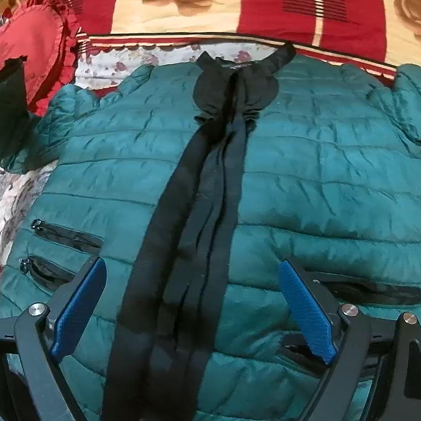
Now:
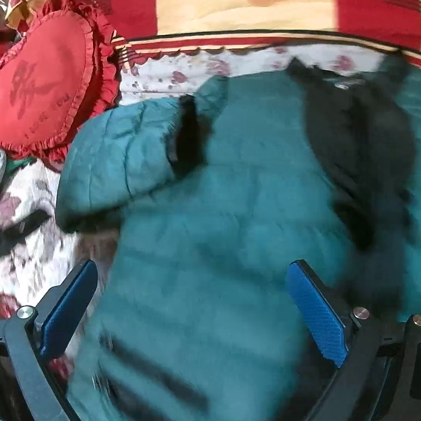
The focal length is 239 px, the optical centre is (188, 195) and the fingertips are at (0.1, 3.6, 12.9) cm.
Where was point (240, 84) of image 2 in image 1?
[161, 70]
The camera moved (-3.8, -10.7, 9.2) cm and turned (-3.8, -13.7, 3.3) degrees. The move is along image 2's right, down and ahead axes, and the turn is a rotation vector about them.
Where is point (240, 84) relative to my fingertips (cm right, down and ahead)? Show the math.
In image 1: (161, 70)
Lens distortion: too large to triangulate
Estimated depth: about 28.6 cm
Right of the camera: about 7.0 cm
Down from the camera: about -14.6 cm
From the fingertips = (right, down, depth) - fingertips = (7.0, -14.6, 28.6) - (0.1, 3.6, 12.9) = (6.9, -18.2, 15.7) cm
Between the fingers? no
